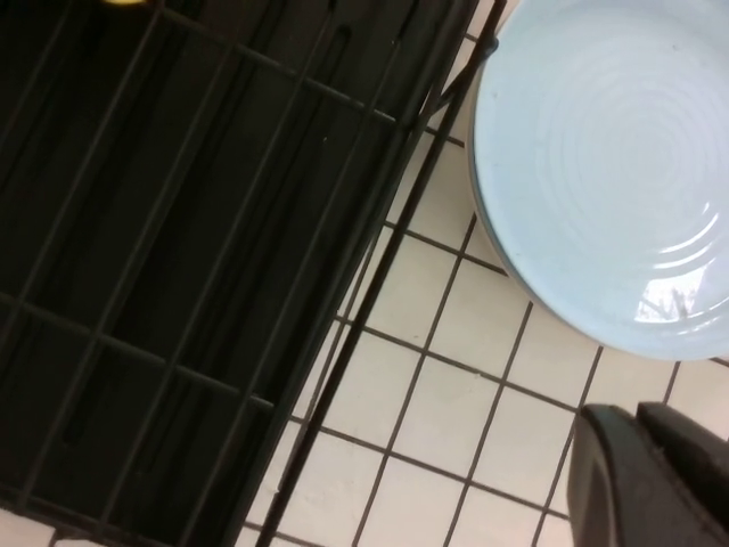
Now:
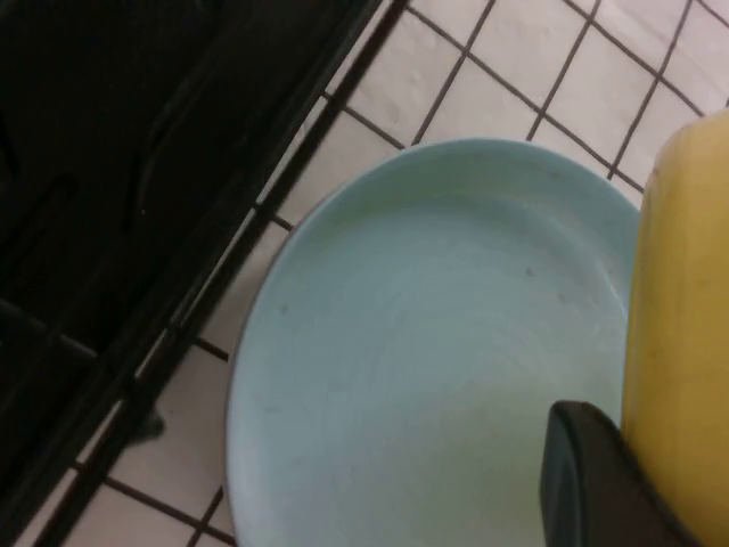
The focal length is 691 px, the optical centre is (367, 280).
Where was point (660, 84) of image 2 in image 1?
out of view
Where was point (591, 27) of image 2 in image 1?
out of view
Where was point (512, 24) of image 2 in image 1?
out of view
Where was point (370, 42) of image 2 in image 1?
out of view
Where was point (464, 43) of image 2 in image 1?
out of view
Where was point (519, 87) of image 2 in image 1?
out of view
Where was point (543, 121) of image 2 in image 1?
out of view
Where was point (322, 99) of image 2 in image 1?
out of view
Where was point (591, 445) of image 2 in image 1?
on the gripper
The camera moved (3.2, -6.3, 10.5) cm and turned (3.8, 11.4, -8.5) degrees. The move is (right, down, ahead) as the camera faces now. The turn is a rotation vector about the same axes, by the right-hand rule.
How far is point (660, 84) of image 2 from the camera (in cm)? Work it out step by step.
In image 1: out of view, so can't triangulate
Estimated depth ≈ 32.0 cm
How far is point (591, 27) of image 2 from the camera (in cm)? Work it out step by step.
In image 1: out of view, so can't triangulate
Estimated depth ≈ 30.9 cm
